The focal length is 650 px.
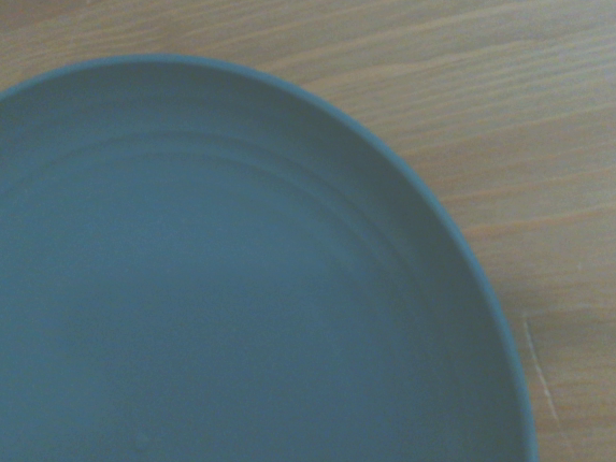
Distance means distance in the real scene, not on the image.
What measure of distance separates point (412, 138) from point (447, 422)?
2.80 inches

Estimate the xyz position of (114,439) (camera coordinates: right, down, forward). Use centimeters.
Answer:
(-5.2, 5.6, 17.4)

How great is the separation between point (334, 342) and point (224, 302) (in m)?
0.032

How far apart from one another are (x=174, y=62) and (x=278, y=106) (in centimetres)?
2.9

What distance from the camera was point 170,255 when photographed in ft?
0.586

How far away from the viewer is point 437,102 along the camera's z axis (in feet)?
0.553

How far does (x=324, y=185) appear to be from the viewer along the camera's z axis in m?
0.169

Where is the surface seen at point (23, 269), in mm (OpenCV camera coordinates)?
(-81, 11, 185)

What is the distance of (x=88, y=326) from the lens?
7.12 inches

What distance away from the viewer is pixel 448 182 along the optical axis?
165mm

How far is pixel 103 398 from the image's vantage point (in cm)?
17.7

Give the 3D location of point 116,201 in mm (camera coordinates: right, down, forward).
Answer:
(-54, -8, 184)

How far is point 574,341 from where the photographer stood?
0.500 feet

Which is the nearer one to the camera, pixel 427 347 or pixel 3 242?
pixel 427 347

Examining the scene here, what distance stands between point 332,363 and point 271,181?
0.166 feet

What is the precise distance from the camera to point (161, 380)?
6.84 inches

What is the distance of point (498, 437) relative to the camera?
145mm

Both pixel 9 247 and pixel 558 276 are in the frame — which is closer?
pixel 558 276

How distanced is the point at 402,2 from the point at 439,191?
0.052 meters

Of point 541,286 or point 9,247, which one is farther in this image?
point 9,247

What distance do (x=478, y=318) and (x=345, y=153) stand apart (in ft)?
0.171
